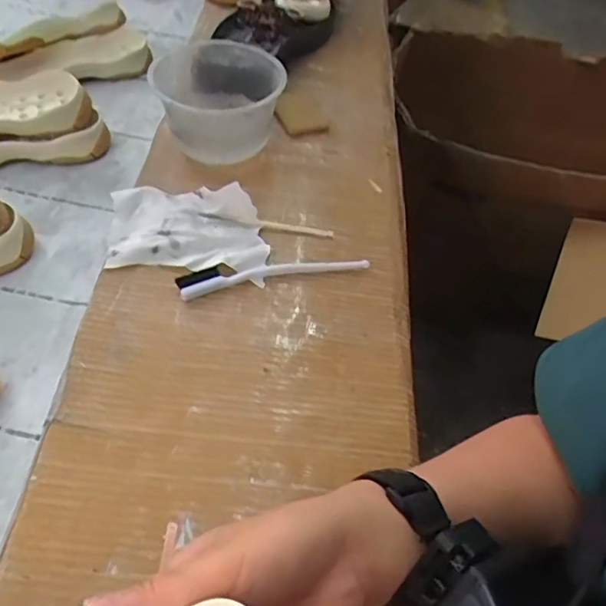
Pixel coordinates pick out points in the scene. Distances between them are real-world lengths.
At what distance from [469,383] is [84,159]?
862mm

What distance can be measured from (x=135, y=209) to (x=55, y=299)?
4.36 inches

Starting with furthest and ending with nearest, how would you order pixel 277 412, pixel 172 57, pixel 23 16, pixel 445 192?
1. pixel 445 192
2. pixel 23 16
3. pixel 172 57
4. pixel 277 412

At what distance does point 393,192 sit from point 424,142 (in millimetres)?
446

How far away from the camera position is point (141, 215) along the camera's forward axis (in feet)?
1.714

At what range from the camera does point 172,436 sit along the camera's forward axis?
0.394 meters

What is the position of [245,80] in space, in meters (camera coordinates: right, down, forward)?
(-0.063, -0.242, 0.607)

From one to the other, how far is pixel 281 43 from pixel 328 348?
466 mm

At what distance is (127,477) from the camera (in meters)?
0.374

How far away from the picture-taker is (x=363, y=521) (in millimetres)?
256

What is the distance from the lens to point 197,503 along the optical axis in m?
0.365

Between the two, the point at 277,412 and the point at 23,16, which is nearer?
the point at 277,412

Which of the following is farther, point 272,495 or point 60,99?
point 60,99

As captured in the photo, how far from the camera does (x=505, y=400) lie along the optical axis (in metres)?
1.171

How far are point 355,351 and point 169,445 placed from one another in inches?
6.40

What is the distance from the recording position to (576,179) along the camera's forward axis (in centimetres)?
98.2

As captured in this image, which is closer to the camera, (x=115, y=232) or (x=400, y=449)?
(x=400, y=449)

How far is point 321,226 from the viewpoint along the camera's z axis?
0.543m

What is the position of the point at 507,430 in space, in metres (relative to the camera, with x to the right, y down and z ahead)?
(0.128, 0.080, 0.350)

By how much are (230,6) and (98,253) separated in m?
0.457

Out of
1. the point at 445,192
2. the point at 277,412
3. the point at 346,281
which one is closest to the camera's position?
the point at 277,412

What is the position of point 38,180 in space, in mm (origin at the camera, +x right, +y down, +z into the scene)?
(-284, -132, 601)

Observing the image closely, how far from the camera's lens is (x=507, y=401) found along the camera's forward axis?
1169mm
